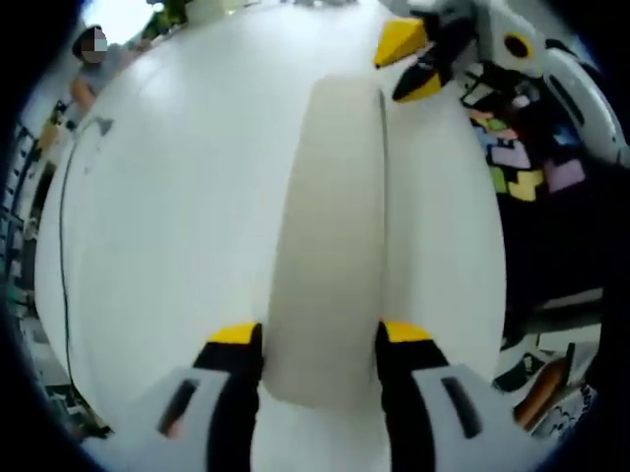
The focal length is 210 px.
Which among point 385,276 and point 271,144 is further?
point 271,144

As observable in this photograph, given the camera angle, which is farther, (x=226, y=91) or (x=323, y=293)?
(x=226, y=91)

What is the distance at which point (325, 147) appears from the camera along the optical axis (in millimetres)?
117

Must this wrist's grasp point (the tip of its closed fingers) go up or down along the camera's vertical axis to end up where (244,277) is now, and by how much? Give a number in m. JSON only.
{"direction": "up", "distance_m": 0.021}

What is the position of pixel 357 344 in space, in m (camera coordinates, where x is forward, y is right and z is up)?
(0.085, 0.018, -0.052)

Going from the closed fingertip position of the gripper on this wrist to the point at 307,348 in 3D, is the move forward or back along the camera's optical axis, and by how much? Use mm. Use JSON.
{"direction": "back", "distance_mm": 39}

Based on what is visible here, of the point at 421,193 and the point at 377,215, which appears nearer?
the point at 377,215

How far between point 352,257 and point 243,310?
0.260 ft

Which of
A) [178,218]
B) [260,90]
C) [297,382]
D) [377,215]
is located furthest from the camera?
[260,90]

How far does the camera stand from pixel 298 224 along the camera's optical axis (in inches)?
4.15

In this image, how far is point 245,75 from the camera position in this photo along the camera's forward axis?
18.9 cm

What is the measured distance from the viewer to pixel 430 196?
0.141 m

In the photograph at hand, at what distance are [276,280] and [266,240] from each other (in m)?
0.042

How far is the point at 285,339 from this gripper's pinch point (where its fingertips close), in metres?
0.039

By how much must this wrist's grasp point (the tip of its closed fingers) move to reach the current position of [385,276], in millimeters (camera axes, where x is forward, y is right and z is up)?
(1, 44, 22)

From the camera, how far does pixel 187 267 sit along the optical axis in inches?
5.02

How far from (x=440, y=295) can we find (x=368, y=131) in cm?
12.1

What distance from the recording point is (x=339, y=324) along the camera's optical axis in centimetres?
8.8

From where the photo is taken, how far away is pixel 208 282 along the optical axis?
0.125 metres

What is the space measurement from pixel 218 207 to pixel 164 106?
0.216 metres

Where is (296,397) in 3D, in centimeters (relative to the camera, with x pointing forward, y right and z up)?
(7.9, -1.2, -8.3)

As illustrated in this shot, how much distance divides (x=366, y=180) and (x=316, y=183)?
0.091ft

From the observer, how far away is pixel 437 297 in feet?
0.396

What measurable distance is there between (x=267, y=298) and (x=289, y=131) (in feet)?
0.434

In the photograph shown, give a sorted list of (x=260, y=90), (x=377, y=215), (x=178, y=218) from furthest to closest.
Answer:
1. (x=260, y=90)
2. (x=178, y=218)
3. (x=377, y=215)

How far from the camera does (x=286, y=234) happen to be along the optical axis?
0.105m

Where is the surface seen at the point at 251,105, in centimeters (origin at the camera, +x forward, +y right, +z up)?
(17.0, -6.8, 12.7)
